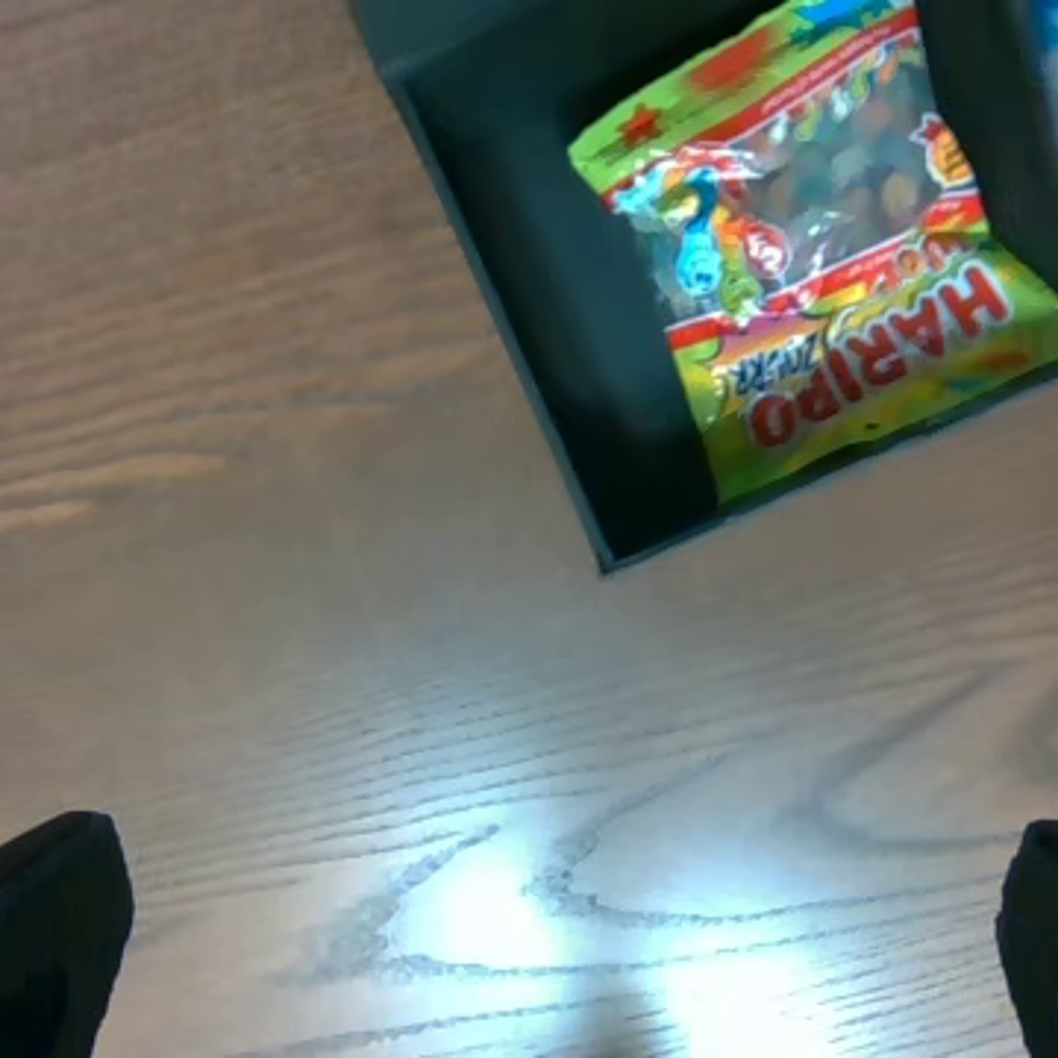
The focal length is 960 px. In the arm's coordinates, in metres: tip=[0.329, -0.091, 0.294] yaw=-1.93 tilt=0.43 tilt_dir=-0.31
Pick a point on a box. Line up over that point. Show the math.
Box: pixel (506, 72)
Spot straight below the gripper: (567, 591)
Gap right in the picture ≈ -0.024 m
Gap up in the picture ≈ 0.189 m
Picture right, in the arm's axes = (cos(yaw), sin(yaw)) = (cos(-1.93), sin(-1.93)) = (-0.352, -0.936)
Picture up, in the arm's axes = (-sin(yaw), cos(yaw)) = (0.936, -0.352)
Move = gap right · picture right + gap up · picture up = -0.024 · (-0.352, -0.936) + 0.189 · (0.936, -0.352) = (0.185, -0.044) m
Goal = tip + move = (0.329, -0.091) + (0.185, -0.044) = (0.514, -0.135) m
Distance to move = √(0.185² + (-0.044)²) = 0.190 m
Already lined up (within 0.02 m)? 0.190 ≥ 0.02, so no
